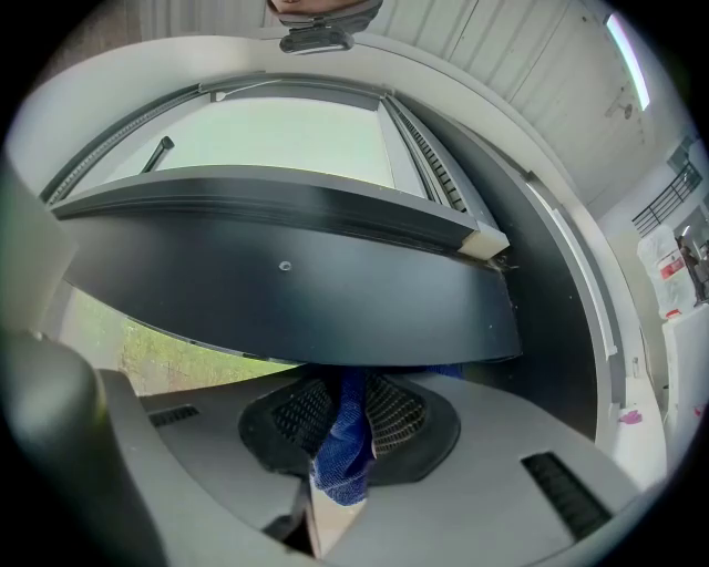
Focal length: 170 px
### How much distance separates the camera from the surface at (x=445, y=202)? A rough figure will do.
The depth is 13 cm.

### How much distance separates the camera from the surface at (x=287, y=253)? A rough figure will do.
The depth is 7 cm.

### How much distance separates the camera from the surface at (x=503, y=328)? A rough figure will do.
The depth is 8 cm.

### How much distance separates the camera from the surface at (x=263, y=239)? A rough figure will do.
The depth is 7 cm.

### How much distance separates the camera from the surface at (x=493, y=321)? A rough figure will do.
The depth is 8 cm.

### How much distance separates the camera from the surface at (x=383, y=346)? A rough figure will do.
The depth is 7 cm.

